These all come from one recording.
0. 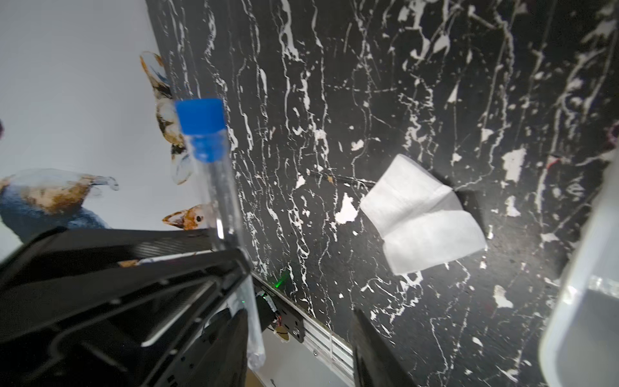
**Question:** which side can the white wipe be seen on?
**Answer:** right

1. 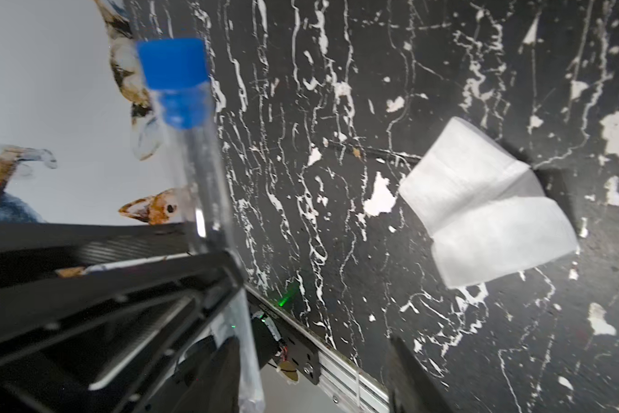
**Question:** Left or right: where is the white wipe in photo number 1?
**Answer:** right

